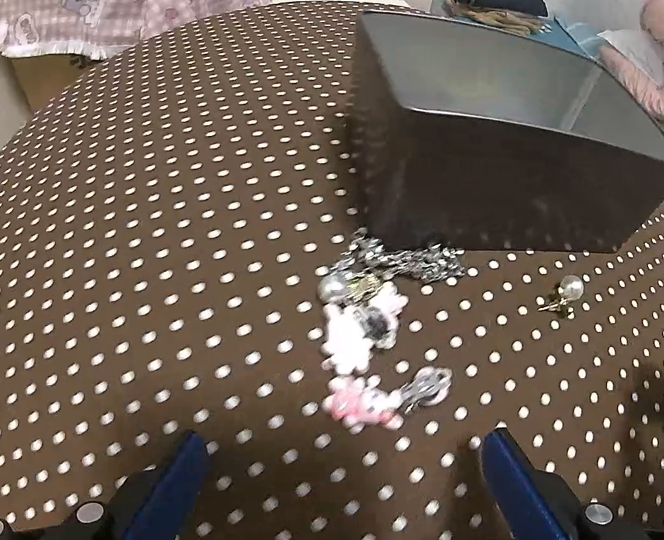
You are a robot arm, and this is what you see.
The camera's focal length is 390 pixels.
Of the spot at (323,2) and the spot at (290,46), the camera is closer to the spot at (290,46).
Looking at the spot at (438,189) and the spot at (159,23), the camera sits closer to the spot at (438,189).
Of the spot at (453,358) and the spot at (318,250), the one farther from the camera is the spot at (318,250).
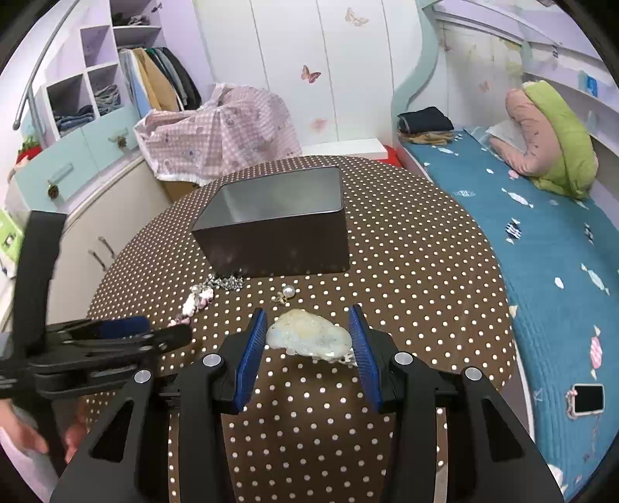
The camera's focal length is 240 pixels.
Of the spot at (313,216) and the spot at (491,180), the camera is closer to the spot at (313,216).
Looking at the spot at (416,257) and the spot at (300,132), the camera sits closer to the spot at (416,257).
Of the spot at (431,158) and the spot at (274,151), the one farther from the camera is the spot at (274,151).
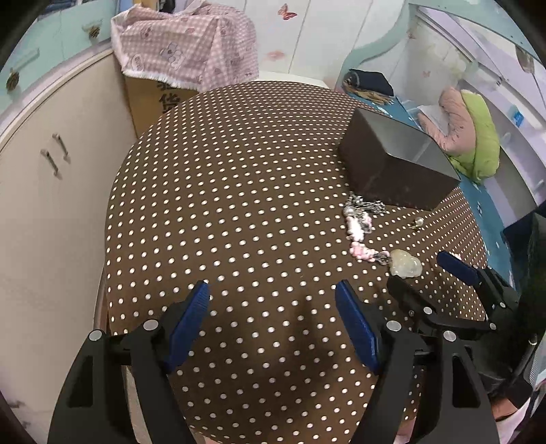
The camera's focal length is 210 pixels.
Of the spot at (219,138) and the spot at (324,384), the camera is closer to the spot at (324,384).
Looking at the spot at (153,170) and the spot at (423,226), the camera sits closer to the spot at (153,170).
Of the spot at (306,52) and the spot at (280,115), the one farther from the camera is the spot at (306,52).
